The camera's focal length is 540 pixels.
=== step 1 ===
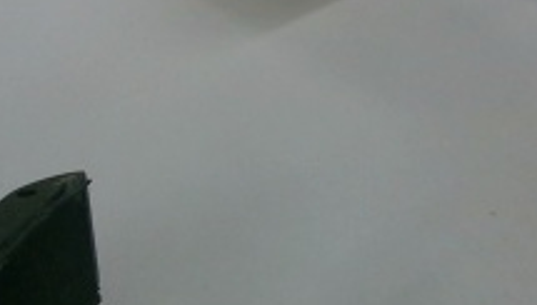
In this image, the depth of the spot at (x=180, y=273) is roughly 16.9 centimeters.
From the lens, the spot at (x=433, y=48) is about 26.5 centimeters away.
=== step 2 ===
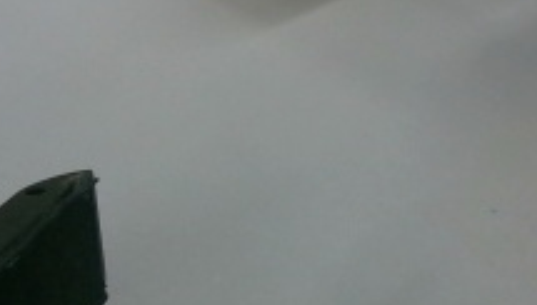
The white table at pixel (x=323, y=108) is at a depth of 22.8 centimeters.
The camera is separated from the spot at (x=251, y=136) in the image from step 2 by 21.3 centimeters.
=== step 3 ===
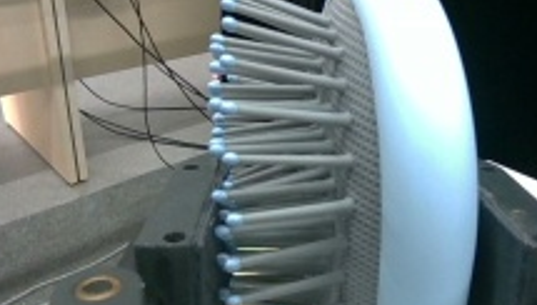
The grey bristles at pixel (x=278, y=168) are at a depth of 9.3 centimeters.
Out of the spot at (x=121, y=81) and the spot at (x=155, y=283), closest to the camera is the spot at (x=155, y=283).
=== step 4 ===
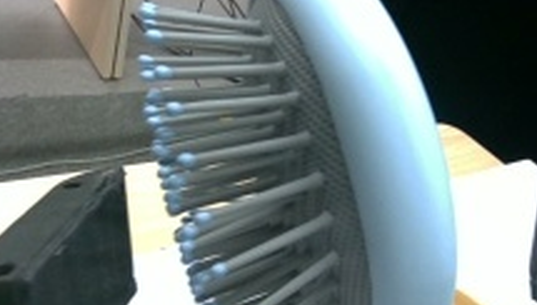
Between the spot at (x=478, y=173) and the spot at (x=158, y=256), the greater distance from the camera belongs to the spot at (x=478, y=173).
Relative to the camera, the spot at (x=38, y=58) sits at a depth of 168.8 centimeters.
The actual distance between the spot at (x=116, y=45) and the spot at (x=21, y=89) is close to 29.6 centimeters.
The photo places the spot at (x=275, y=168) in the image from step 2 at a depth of 20.2 centimeters.
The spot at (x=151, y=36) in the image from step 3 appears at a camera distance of 163.6 centimeters.
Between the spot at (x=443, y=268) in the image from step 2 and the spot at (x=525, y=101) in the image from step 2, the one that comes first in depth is the spot at (x=443, y=268) in the image from step 2.
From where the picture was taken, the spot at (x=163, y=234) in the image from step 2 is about 17.8 centimeters away.
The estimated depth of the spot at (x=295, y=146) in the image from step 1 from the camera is 21.3 centimeters.
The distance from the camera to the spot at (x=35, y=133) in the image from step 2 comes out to 20.7 centimeters.
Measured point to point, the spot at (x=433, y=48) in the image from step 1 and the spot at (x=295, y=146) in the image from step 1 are 10.1 centimeters apart.
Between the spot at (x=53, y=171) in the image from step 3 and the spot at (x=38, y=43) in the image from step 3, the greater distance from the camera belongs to the spot at (x=53, y=171) in the image from step 3.
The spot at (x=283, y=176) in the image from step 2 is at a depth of 19.9 centimeters.
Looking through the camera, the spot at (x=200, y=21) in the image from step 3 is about 172.4 centimeters away.
